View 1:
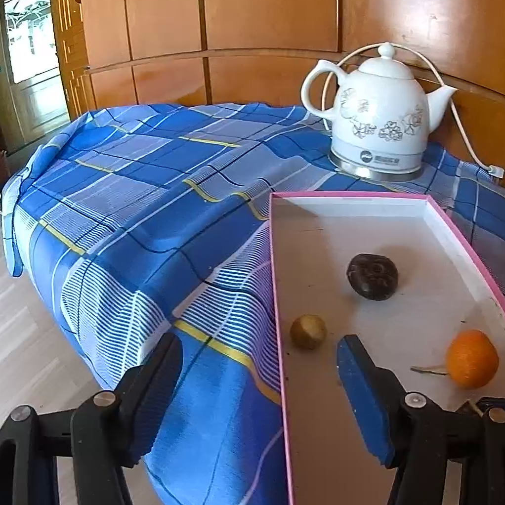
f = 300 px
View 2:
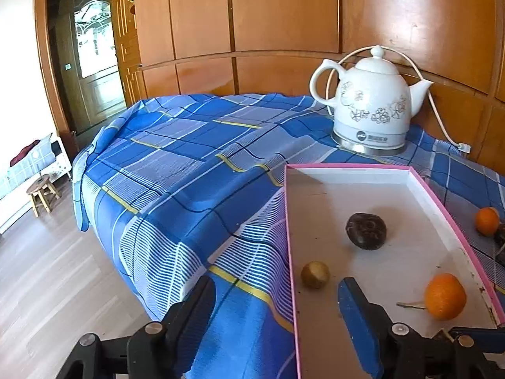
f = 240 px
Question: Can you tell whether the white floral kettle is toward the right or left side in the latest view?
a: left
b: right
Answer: b

